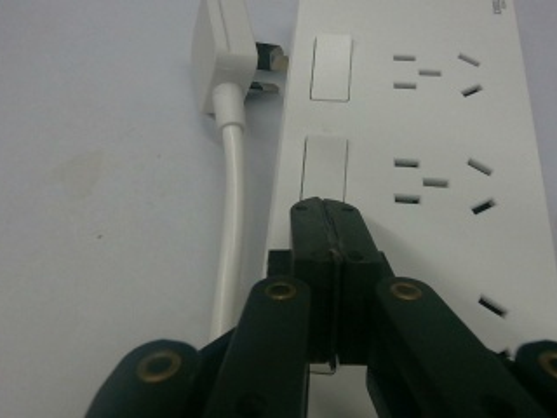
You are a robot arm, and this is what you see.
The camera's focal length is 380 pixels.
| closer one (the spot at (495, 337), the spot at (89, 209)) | The spot at (495, 337) |
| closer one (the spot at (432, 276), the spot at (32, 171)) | The spot at (432, 276) |
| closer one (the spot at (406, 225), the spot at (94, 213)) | The spot at (406, 225) |
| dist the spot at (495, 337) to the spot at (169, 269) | 107 mm |
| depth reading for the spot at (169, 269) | 140 mm |
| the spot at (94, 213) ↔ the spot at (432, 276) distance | 126 mm |
